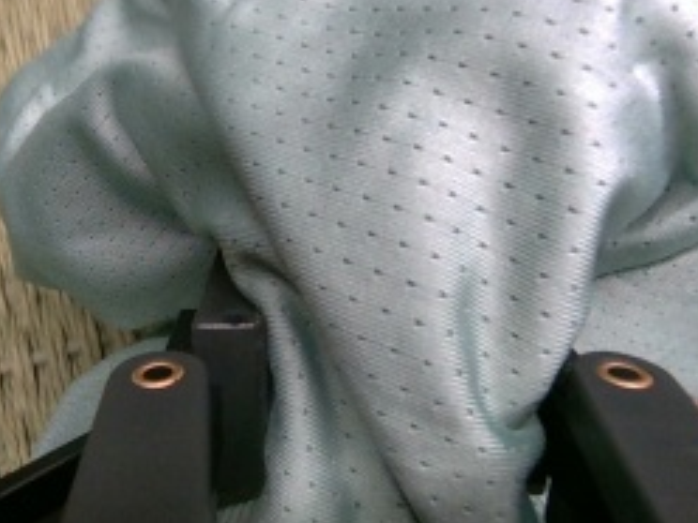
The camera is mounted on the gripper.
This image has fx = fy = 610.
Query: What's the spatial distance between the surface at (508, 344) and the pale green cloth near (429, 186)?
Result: 0.8 inches
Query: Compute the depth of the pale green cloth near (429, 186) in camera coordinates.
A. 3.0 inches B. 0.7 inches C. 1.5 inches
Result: A. 3.0 inches
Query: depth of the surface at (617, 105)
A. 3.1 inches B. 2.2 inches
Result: A. 3.1 inches
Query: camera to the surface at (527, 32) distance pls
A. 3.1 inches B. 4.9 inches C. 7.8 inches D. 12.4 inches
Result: A. 3.1 inches
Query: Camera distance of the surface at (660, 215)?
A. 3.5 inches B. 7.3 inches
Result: A. 3.5 inches
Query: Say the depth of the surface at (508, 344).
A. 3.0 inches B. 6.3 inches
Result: A. 3.0 inches
